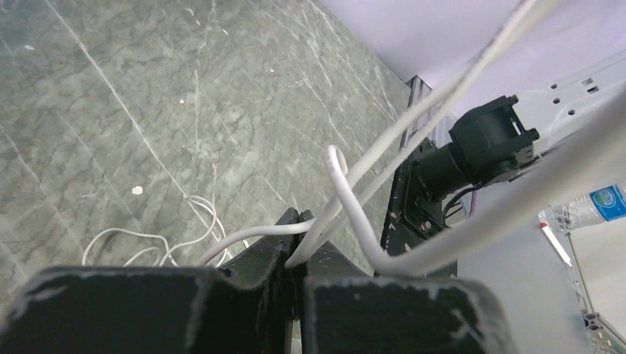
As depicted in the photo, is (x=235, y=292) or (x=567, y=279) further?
(x=567, y=279)

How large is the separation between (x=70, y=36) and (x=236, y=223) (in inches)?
7.91

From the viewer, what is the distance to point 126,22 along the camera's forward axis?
29.1 centimetres

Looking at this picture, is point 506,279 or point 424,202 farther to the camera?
point 506,279

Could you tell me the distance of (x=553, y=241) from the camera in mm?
679

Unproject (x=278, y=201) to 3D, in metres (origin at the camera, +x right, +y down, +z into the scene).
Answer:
(-0.032, 0.021, 0.300)

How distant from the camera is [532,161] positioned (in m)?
0.362

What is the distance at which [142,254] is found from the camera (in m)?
0.213

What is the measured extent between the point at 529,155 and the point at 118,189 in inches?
15.73

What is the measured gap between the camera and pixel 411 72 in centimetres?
65.9

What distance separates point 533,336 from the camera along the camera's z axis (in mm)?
459

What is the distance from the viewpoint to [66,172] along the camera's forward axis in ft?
0.682

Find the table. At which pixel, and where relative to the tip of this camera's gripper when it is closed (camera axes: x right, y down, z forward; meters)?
(170,235), offset (-0.096, 0.023, 0.079)

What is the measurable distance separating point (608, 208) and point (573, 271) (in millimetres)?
167

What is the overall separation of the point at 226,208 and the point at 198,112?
97mm

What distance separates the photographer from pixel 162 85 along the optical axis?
0.926ft

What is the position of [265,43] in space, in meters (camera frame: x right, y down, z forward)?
(-0.059, -0.171, 0.402)

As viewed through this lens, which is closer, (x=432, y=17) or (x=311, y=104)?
(x=311, y=104)

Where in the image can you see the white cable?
(267,230)
